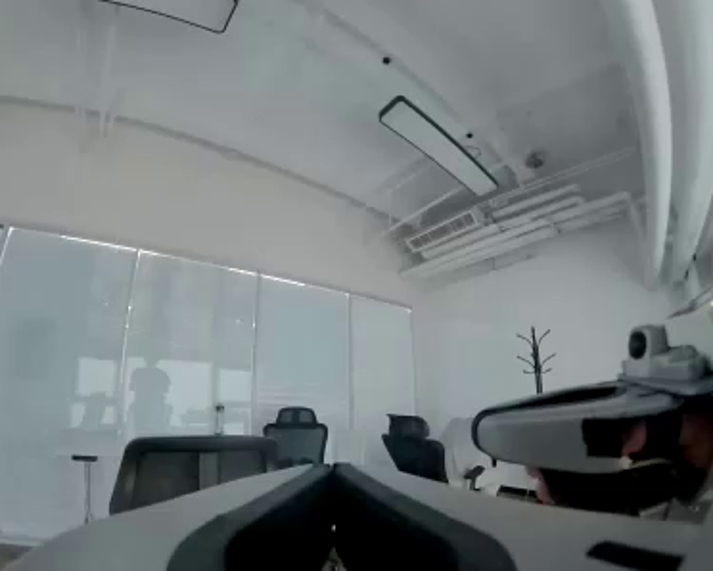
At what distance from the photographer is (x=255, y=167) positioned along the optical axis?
9.907 feet

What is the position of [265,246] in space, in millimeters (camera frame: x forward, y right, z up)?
(2826, -902, 409)

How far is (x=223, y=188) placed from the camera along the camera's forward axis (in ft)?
8.839

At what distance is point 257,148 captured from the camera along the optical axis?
9.073ft

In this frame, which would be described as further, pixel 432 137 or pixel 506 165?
pixel 506 165

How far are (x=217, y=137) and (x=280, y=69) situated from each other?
0.967m

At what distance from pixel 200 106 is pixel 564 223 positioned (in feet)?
12.084

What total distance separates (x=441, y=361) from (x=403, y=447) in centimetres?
194.8

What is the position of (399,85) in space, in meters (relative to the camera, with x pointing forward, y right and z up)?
(2.177, 0.362, 1.634)

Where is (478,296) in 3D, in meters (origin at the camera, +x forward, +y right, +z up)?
(3.613, 1.565, -0.107)

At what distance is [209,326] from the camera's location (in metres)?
2.246

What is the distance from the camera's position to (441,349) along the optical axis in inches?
147.42

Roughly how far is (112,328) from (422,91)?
10.032 ft

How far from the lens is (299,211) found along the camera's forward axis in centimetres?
324.4

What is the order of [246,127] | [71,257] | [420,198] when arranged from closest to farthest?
[71,257] → [246,127] → [420,198]

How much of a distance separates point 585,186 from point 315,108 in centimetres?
282.0

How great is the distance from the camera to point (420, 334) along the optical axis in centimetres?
399.9

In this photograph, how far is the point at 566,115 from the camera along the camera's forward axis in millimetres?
2173

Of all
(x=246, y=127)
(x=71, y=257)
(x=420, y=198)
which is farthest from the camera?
(x=420, y=198)

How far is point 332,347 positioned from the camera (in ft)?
9.853

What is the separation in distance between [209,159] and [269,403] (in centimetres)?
247.6

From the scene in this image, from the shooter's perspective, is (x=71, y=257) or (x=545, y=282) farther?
(x=545, y=282)

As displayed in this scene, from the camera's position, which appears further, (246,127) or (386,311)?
(386,311)
